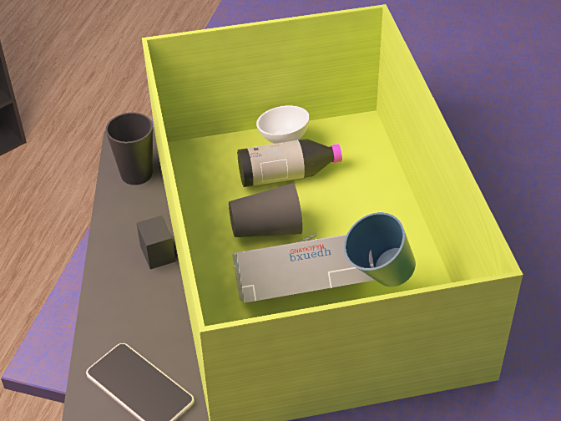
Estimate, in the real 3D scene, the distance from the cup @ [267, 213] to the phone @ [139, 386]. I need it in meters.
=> 0.33
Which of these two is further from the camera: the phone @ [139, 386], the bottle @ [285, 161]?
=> bottle
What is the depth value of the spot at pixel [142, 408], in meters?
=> 1.37
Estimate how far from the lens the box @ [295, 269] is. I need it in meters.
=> 1.44
